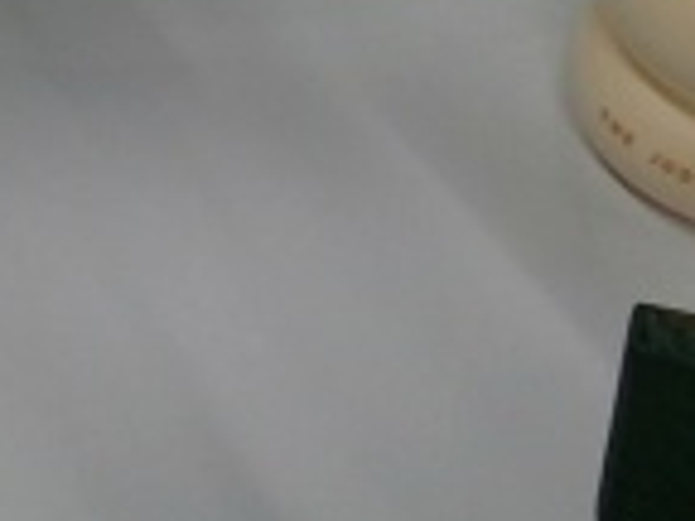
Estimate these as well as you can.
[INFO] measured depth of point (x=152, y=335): 10.1in
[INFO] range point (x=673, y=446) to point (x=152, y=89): 9.4in
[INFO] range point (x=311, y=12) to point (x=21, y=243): 4.7in
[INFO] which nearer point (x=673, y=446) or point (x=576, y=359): point (x=673, y=446)
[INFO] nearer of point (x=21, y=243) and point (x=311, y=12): point (x=21, y=243)
